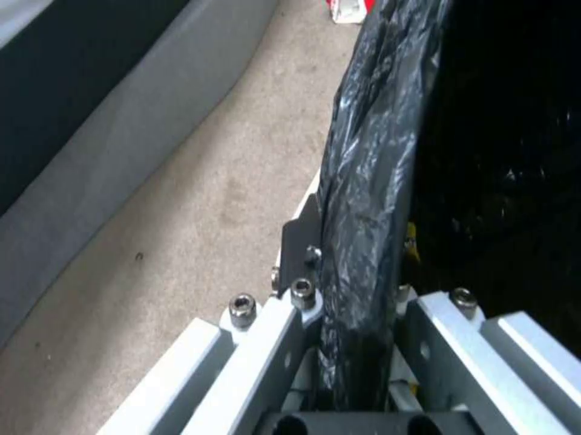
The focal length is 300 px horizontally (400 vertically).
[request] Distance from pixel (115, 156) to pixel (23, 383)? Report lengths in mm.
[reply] About 336 mm
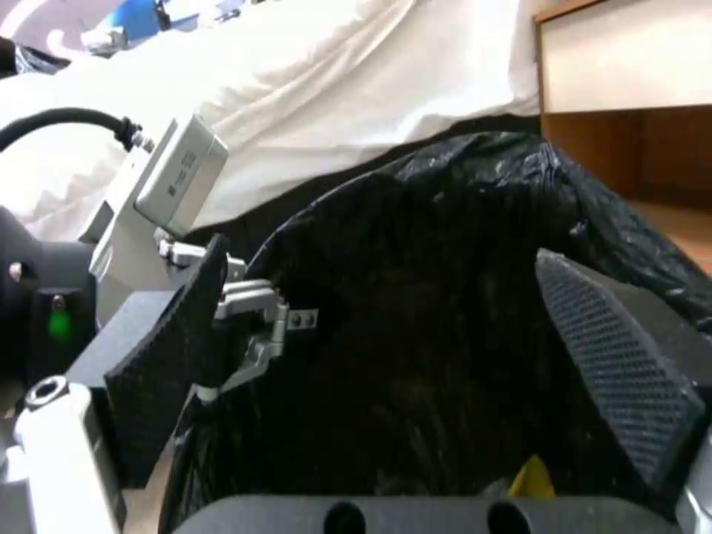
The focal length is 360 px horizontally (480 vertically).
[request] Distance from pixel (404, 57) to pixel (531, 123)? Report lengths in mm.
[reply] About 345 mm
